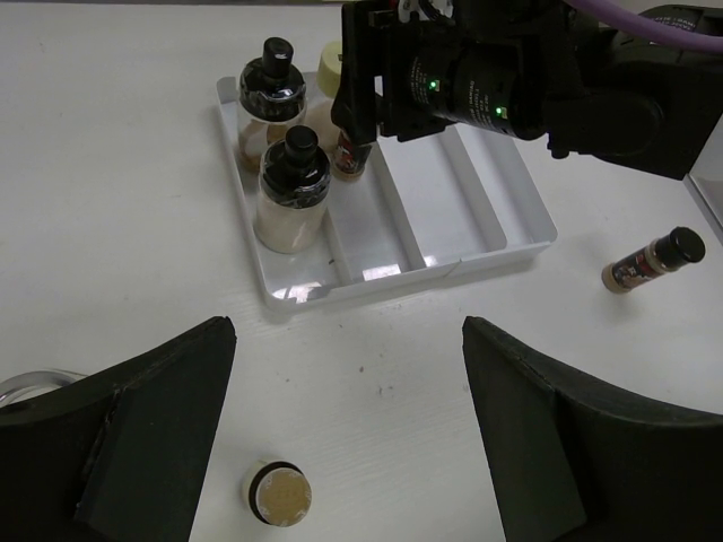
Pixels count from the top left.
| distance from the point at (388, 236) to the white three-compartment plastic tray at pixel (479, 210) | 11.9 cm |
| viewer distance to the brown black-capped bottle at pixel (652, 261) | 47.5 cm |
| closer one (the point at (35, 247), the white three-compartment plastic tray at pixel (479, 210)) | The point at (35, 247) |
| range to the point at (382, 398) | 41.6 cm |
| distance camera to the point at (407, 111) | 33.0 cm |
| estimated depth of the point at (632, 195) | 60.9 cm |
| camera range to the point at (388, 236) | 48.2 cm |
